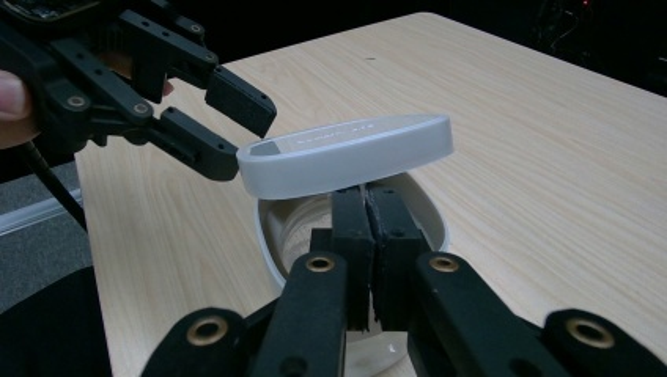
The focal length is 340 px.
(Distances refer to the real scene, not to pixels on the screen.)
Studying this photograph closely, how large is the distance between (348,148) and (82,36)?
14.6 centimetres

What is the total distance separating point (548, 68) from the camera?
18.03 inches

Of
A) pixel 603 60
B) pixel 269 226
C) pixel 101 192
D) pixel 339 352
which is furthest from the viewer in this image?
pixel 603 60

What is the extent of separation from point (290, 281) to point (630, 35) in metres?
2.005

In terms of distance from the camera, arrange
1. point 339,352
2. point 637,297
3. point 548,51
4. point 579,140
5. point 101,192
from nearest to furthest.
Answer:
point 339,352
point 637,297
point 101,192
point 579,140
point 548,51

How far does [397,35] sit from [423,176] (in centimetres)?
33.6

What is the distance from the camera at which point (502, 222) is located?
0.269 metres

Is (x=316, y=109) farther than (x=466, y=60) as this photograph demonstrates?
No

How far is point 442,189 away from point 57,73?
0.873 ft

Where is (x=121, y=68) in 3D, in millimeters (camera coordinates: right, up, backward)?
(-119, 68, -191)

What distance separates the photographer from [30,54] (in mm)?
136

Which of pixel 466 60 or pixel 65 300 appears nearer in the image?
pixel 65 300

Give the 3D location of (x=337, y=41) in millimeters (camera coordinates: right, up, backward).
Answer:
(7, 229, -532)

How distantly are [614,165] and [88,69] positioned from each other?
1.321 feet

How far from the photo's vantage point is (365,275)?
79 millimetres

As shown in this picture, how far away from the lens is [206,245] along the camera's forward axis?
0.848 ft

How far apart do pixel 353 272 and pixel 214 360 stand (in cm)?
3.6

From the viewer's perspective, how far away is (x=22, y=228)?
1084 mm

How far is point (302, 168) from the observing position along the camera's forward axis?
0.099 m

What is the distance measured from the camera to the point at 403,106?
0.394 m

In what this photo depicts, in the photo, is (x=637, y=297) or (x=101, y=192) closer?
(x=637, y=297)

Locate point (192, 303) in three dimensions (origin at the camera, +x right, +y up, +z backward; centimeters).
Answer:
(-9.3, -7.7, -22.5)

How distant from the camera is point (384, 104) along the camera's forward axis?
39.9 cm
